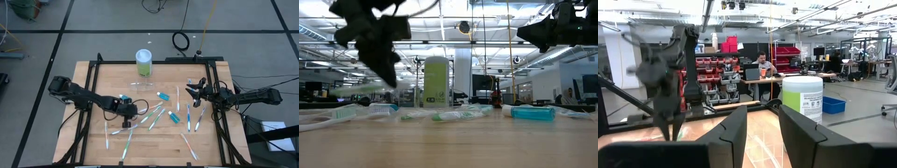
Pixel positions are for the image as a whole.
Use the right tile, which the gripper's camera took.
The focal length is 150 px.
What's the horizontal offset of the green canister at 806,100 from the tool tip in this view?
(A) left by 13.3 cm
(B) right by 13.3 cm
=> (B)
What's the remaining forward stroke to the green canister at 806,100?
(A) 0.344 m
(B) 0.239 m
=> (B)
